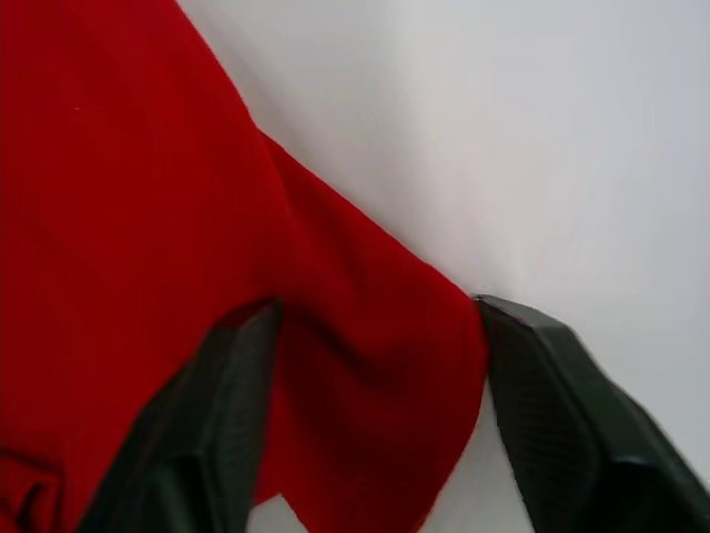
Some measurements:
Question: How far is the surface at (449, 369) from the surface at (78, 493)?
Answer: Around 97 mm, point to point.

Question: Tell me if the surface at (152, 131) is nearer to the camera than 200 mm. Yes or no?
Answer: Yes

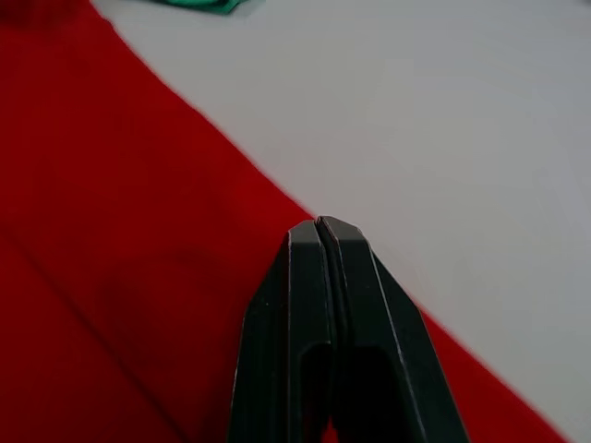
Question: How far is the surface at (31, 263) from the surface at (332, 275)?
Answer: Around 90 mm, point to point.

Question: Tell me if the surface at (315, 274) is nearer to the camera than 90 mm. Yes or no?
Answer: Yes

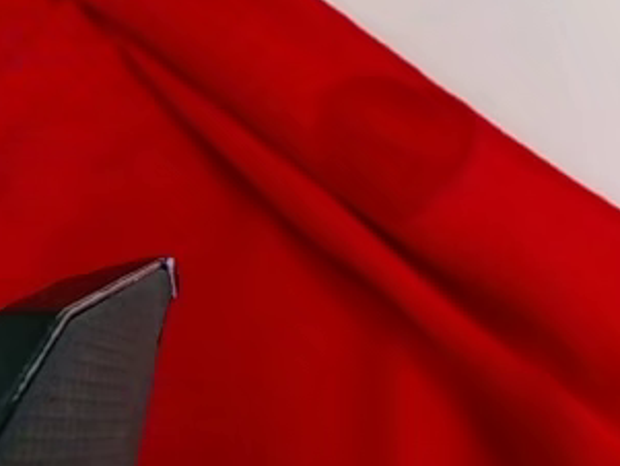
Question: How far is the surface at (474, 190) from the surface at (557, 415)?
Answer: Around 58 mm, point to point.

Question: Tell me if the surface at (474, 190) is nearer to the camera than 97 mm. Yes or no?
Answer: No

